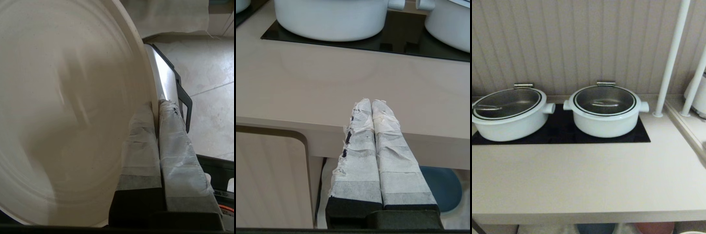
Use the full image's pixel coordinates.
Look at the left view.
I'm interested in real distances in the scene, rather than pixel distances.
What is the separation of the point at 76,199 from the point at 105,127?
72 millimetres

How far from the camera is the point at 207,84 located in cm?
95.2

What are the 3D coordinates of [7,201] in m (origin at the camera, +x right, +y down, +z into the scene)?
(-0.099, 0.077, 0.200)

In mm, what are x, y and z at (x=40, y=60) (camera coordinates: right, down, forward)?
(-65, -49, 189)

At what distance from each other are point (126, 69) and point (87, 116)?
0.196 ft

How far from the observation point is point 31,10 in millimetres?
169

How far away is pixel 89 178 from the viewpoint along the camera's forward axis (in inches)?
7.58

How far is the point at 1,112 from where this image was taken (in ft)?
0.690

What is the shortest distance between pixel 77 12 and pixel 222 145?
101.4 centimetres

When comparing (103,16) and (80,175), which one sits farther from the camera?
(80,175)

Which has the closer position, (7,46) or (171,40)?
(7,46)

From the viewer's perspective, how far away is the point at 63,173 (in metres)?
0.204

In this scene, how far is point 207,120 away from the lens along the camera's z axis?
38.79 inches

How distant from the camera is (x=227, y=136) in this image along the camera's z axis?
963 millimetres

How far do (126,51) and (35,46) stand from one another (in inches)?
3.33

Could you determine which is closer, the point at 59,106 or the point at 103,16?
the point at 103,16

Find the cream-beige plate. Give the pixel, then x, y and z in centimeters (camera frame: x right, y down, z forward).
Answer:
(27, 107), at (-8.3, -0.9, 20.7)

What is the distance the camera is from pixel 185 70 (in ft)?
3.196
